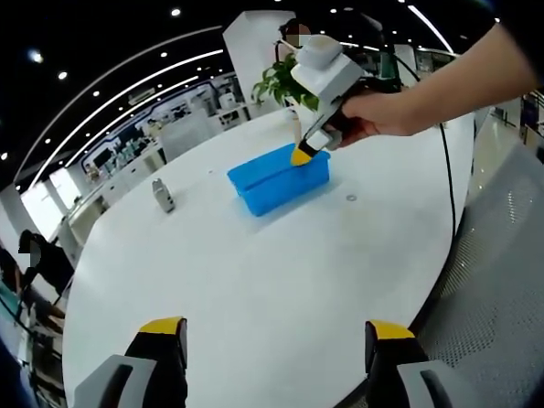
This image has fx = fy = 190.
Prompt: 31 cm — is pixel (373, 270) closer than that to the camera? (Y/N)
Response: Y

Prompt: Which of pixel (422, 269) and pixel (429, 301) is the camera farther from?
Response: pixel (422, 269)

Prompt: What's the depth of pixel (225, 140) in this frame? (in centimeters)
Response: roughly 87.5 cm

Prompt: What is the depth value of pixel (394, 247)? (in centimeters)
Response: roughly 19.8 cm

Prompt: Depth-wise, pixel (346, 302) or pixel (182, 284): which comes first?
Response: pixel (346, 302)

